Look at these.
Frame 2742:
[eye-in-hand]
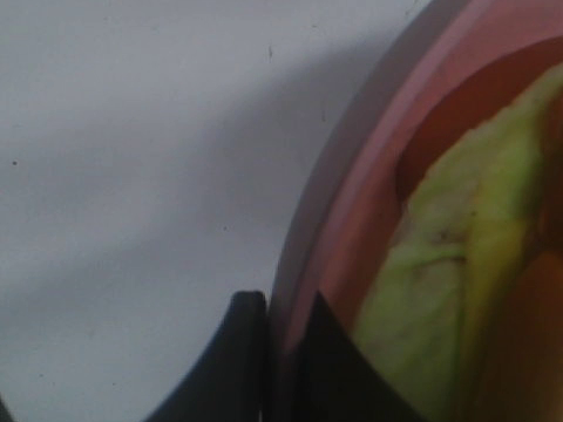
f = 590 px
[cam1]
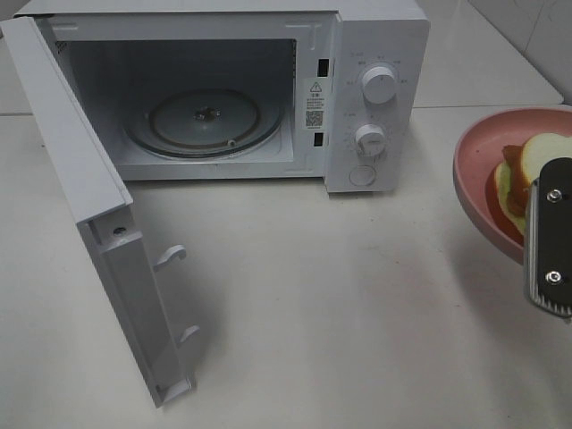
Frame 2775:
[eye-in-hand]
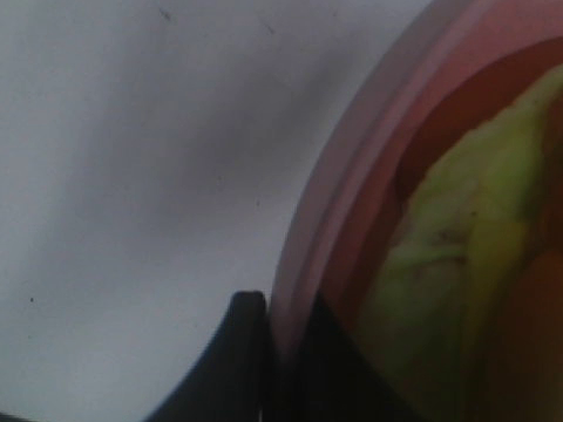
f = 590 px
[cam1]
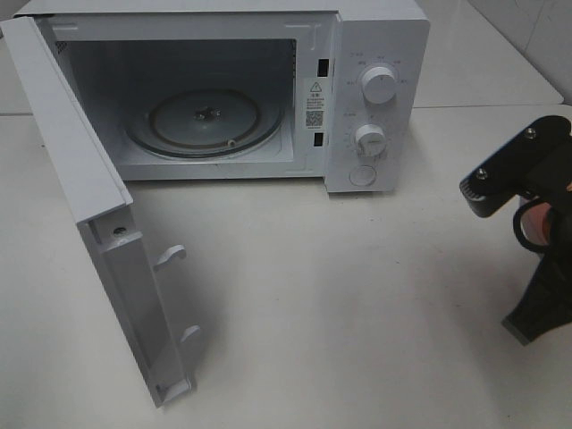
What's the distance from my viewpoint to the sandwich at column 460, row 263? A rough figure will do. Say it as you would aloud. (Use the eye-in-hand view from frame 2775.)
five inches
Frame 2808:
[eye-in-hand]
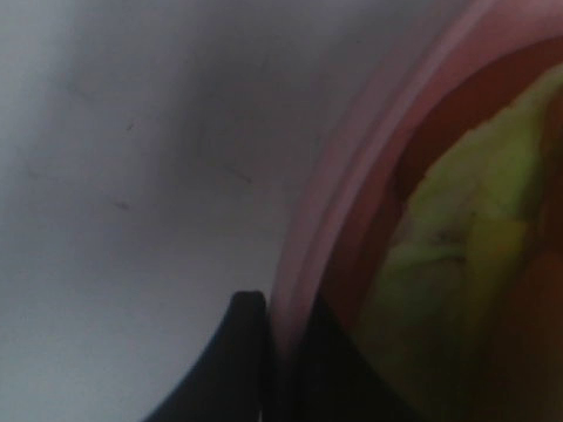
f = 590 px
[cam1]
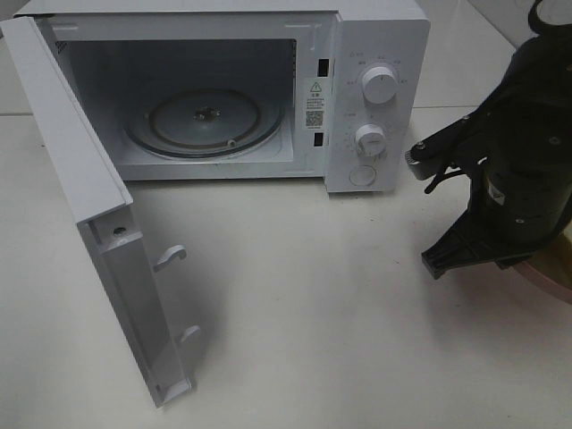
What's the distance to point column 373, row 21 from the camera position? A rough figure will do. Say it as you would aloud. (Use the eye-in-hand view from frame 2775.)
ten inches
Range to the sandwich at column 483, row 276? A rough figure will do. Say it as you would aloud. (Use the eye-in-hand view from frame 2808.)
five inches
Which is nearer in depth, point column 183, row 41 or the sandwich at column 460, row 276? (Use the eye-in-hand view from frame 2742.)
the sandwich at column 460, row 276
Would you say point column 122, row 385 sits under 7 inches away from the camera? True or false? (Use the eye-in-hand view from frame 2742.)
false
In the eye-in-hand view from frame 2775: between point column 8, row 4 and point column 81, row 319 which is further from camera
point column 81, row 319
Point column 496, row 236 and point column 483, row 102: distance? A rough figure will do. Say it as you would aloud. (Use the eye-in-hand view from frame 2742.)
one inch
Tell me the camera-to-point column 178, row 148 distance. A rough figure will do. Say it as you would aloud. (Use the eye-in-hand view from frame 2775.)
nine inches
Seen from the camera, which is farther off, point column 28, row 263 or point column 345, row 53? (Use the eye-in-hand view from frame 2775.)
point column 345, row 53
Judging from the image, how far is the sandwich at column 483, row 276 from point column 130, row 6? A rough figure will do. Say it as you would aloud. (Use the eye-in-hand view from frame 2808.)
five inches
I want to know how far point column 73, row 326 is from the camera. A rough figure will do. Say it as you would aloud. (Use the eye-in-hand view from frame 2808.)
eight inches
